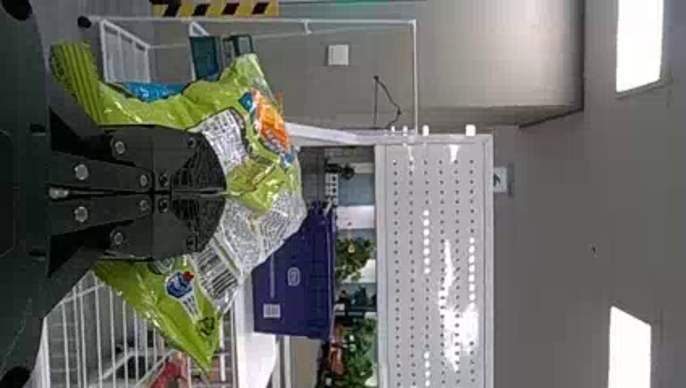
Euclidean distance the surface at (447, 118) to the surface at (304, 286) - 1.80 metres
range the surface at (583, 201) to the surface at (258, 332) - 2.09 metres
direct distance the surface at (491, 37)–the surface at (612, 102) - 0.78 metres
